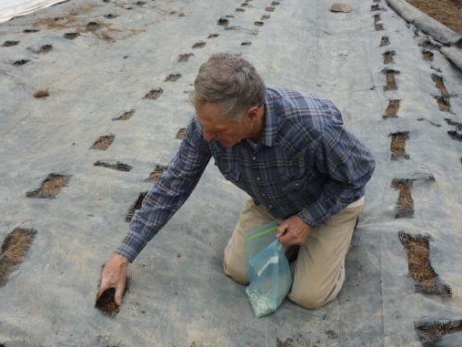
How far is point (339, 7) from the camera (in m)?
6.387
